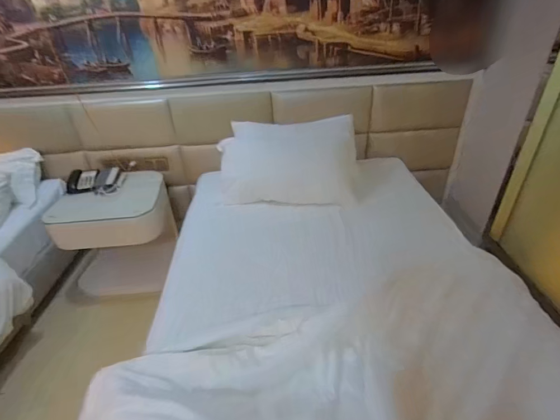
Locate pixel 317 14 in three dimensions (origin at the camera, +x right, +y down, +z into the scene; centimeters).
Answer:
(20.8, -109.2, 179.6)

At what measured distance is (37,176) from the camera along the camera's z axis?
6.534ft

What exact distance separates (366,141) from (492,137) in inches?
29.43

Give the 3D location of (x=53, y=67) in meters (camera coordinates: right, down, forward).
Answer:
(-1.294, -0.814, 1.838)

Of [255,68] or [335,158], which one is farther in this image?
[255,68]

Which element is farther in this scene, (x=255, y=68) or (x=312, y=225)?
(x=255, y=68)

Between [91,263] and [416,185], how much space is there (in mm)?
2041

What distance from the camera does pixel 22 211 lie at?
1.89 metres

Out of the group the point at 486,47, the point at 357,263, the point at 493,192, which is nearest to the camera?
the point at 357,263

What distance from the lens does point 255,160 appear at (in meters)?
1.77

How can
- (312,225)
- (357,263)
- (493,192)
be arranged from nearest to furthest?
(357,263) → (312,225) → (493,192)

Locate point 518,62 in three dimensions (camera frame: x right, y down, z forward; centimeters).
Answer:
(124.4, -77.2, 167.6)

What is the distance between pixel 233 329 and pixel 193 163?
135.1cm

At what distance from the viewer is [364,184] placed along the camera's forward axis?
66.19 inches

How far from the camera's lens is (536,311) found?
1.06m

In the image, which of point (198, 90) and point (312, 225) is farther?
point (198, 90)

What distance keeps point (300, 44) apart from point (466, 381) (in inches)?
71.36

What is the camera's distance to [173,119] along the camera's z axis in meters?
2.04

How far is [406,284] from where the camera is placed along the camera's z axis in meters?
1.30

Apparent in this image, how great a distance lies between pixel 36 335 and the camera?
5.545 ft

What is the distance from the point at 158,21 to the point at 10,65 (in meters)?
0.89

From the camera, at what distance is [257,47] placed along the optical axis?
185.8 centimetres

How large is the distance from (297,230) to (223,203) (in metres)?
0.43
